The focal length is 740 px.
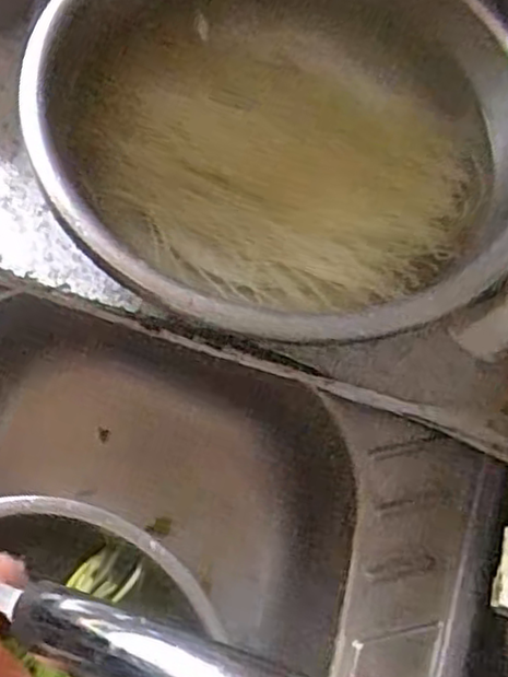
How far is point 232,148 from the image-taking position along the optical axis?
0.478 meters

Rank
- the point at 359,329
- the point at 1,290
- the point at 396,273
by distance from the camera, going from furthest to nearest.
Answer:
the point at 1,290, the point at 396,273, the point at 359,329

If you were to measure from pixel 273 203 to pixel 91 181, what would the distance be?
12.0 cm

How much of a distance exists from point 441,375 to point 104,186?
0.817ft

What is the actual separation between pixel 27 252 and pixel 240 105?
178mm

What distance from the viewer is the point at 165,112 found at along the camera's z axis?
1.592ft

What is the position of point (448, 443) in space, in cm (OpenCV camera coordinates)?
(12.3, 6.6, 51.1)

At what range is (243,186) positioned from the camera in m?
0.473

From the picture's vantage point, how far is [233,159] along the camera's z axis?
0.475m

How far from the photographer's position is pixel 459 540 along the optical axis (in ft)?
1.636

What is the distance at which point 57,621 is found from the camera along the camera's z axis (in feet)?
0.744

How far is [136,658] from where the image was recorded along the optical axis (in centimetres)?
20.5

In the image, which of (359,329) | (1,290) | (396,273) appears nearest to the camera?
(359,329)

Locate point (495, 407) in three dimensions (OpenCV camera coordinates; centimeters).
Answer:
(14.9, 4.1, 49.7)

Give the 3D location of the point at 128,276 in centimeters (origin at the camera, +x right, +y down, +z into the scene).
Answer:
(-6.6, -3.3, 37.8)

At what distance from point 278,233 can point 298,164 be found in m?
0.050

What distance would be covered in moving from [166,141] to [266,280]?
0.112 m

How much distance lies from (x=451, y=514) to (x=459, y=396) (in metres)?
0.075

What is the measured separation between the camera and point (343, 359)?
1.623 feet

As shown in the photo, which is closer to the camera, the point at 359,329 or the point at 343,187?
the point at 359,329

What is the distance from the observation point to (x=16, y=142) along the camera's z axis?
52.2 cm

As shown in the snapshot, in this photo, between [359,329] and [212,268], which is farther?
[212,268]
